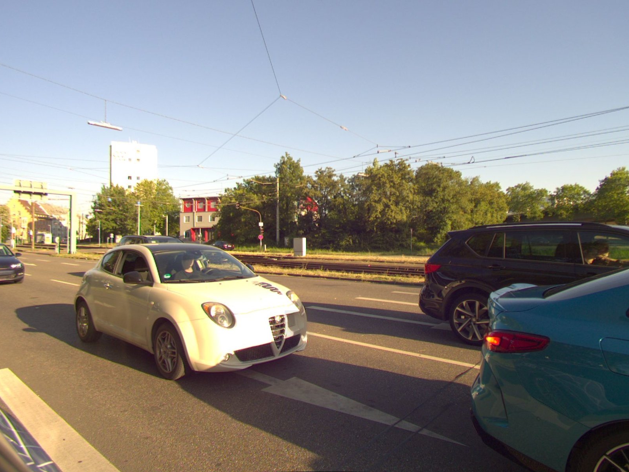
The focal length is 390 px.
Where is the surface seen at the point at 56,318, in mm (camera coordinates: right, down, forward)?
(-5054, 1568, 7820)

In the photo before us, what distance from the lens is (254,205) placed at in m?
62.8

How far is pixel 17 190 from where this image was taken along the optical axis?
1391 inches

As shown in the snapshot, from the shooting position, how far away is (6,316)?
811 cm

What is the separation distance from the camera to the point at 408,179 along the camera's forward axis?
49.3 m

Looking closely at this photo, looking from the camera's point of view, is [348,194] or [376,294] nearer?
[376,294]

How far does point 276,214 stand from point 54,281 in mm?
46998

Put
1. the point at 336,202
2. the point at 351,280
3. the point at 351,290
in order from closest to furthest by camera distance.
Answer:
the point at 351,290 < the point at 351,280 < the point at 336,202

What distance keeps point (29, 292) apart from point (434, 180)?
4526 cm

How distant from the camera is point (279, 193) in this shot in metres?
67.9

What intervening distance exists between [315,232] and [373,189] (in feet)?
52.2

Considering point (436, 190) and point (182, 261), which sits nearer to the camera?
point (182, 261)

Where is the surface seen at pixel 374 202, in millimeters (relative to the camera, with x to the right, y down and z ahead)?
(7910, -4288, 51060)

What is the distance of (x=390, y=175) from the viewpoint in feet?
154

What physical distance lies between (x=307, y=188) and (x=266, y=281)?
50.7 meters

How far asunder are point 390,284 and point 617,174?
79367mm

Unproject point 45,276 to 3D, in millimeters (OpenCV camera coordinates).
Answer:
(-11784, 1727, 17549)

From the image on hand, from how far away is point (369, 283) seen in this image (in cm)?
1378

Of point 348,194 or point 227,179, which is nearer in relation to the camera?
point 227,179

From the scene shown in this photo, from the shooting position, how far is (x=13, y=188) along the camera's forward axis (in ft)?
115

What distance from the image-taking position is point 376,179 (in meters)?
46.3

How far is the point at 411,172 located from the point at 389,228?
26.2ft

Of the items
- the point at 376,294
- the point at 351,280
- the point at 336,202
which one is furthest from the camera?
the point at 336,202
